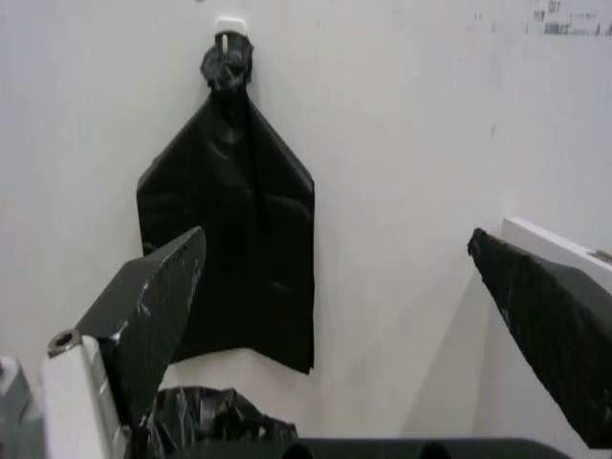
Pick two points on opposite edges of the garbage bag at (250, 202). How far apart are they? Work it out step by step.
Physical size: about 28.9 cm
Opposite edges: (138, 202), (314, 202)
Apparent size = 314 - 138 = 176 px
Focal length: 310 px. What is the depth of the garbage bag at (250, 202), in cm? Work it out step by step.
Depth = focal length * physical size / apparent size = 310 * 28.9 / 176 = 50.9 cm
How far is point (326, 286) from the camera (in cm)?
59.3
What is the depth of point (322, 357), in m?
0.620
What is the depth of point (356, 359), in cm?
62.1
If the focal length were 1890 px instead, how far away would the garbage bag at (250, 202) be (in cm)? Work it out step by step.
Depth = focal length * physical size / apparent size = 1890 * 28.9 / 176 = 310.3 cm
